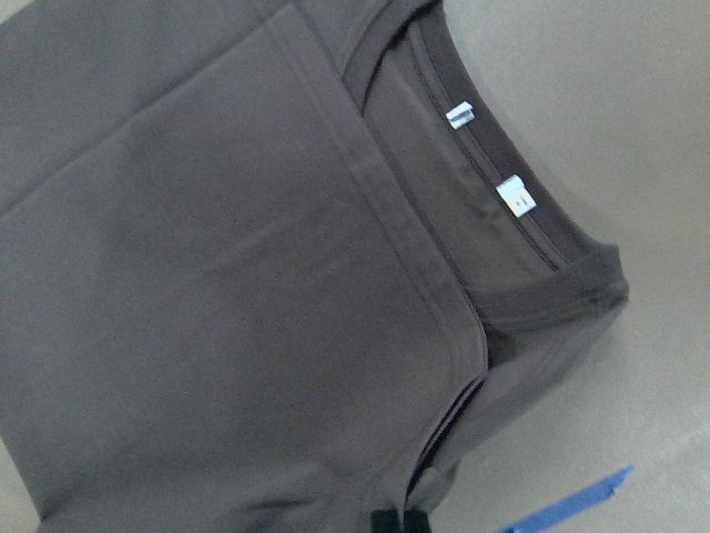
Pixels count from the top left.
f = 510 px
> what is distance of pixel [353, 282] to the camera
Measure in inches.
11.7 inches
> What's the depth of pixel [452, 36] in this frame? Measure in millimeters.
289 millimeters
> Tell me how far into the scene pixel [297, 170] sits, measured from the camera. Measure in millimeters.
304 millimeters
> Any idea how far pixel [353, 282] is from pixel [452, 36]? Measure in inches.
5.9 inches
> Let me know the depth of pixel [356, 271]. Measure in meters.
0.296 meters
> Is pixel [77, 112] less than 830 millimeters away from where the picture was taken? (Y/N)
Y
